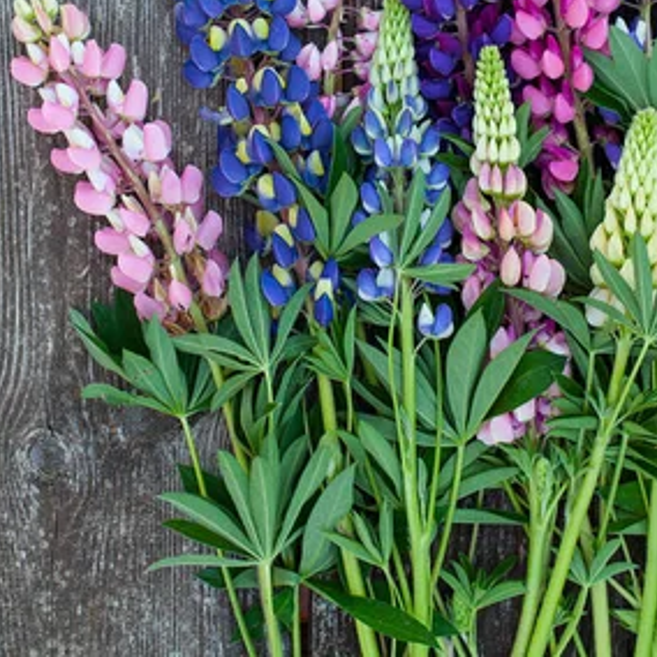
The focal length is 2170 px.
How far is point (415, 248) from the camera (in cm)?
87.8
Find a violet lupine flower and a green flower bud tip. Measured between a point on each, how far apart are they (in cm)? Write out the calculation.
Violet lupine flower: pixel (246, 58), depth: about 92.9 cm
Green flower bud tip: pixel (635, 207), depth: about 85.6 cm
Gap in the image plane: about 16.7 cm
Depth gap = 92.9 - 85.6 = 7.3 cm
Straight-line distance = sqrt(gap in the image plane^2 + depth gap^2) = sqrt(16.7^2 + 7.3^2) = 18.2 cm
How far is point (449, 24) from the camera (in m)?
0.952
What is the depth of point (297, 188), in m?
0.903
